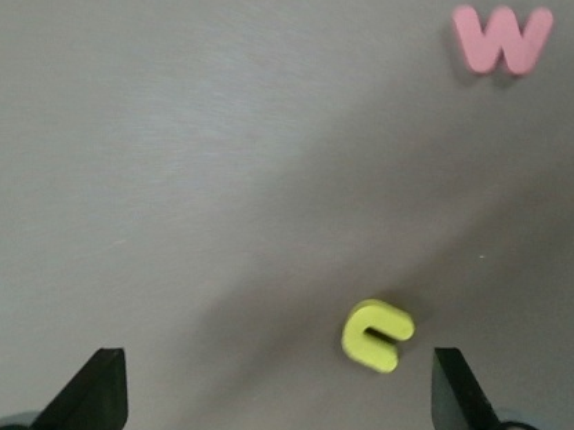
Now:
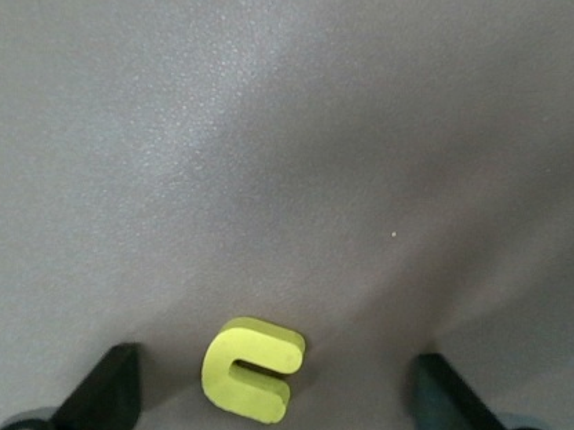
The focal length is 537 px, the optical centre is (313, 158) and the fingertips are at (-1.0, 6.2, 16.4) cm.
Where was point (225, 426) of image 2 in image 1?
[344, 371]
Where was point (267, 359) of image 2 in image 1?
[390, 328]
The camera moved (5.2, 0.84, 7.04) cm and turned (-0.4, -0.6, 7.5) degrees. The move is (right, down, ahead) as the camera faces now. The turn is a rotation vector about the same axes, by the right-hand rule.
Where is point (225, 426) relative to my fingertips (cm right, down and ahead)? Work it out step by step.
Match in image 1: (344, 371)
Lens distortion: small
With the camera's turn undone = (344, 371) rotated by (0.4, 0.6, -7.5) degrees = (377, 361)
Shift in x = 377 − 225 = 152 px
Pixels from centre = 377 − 313 = 64 px
Depth = (focal length × move right − pixels from centre × move ahead) / shift = (537 × 5.2 − 64 × 7.04) / 152 = (2792.4 − 450.56) / 152 = 2341.84 / 152 = 15.4 cm
Right of the camera = (x − centre x) × depth / focal length = (225 − 313) × 15.4 / 537 = -2.5 cm
Down from the camera = (y − centre y) × depth / focal length = (426 − 158) × 15.4 / 537 = 7.7 cm
Offset = (right, down, depth) − fingertips = (-2.5, 7.7, 15.4) − (-1.0, 6.2, 16.4) = (-1.5, 1.5, -1.0) cm
Would the fingertips close on that exact spot? maybe
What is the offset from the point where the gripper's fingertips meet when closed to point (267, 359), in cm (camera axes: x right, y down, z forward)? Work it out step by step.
Match in image 1: (390, 328)
Lens distortion: small
With the camera's turn undone = (390, 328) rotated by (0.4, 0.6, -7.5) degrees = (417, 312)
Shift in x = 417 − 267 = 150 px
Pixels from centre = 417 − 313 = 104 px
Depth = (focal length × move right − pixels from centre × move ahead) / shift = (537 × 5.2 − 104 × 7.04) / 150 = (2792.4 − 732.16) / 150 = 2060.24 / 150 = 13.7 cm
Right of the camera = (x − centre x) × depth / focal length = (267 − 313) × 13.7 / 537 = -1.2 cm
Down from the camera = (y − centre y) × depth / focal length = (359 − 158) × 13.7 / 537 = 5.1 cm
Offset = (right, down, depth) − fingertips = (-1.2, 5.1, 13.7) − (-1.0, 6.2, 16.4) = (-0.2, -1.1, -2.7) cm
Would the fingertips close on that exact spot? maybe
